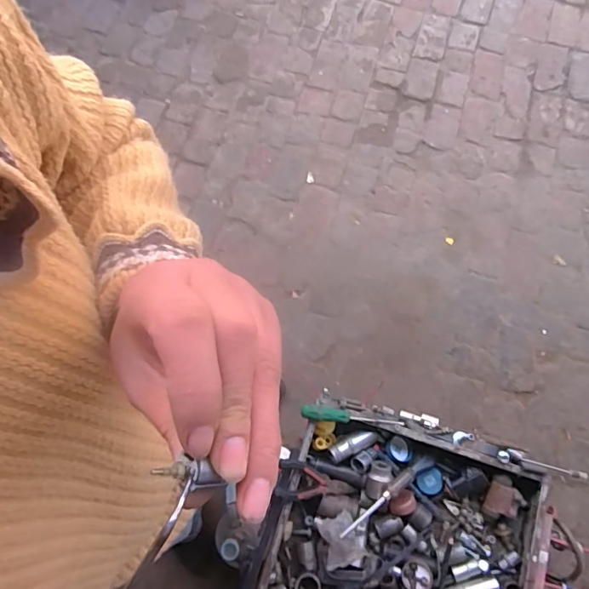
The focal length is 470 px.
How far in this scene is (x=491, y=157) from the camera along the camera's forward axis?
1.656m

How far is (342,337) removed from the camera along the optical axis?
1.515 meters

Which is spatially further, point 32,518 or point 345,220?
point 345,220

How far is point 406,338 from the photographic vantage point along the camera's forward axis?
1.481 metres

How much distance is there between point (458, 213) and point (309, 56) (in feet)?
2.745

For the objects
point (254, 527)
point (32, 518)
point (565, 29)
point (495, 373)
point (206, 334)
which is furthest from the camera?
point (565, 29)

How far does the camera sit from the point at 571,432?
134.0 centimetres

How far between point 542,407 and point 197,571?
105.9 cm

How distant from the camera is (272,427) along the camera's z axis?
0.577 ft

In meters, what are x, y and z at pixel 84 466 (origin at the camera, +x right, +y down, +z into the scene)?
(-0.130, 0.106, 0.293)

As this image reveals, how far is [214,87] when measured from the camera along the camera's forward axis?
1773mm

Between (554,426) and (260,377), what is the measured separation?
143.2cm

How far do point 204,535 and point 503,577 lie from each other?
34.05 inches

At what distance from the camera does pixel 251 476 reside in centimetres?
16.8

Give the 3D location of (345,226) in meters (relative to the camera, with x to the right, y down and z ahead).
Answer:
(0.173, -0.231, 1.622)

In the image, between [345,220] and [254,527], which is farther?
[345,220]

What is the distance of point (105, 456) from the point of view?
307 millimetres

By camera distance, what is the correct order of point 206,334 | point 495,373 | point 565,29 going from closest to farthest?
1. point 206,334
2. point 495,373
3. point 565,29

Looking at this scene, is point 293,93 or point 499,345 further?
point 293,93

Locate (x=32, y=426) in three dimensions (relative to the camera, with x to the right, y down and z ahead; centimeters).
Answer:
(-13.2, 6.7, 23.9)

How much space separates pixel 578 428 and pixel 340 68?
146.8 centimetres

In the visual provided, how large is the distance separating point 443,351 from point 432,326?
86 millimetres

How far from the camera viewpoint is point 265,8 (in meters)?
1.899
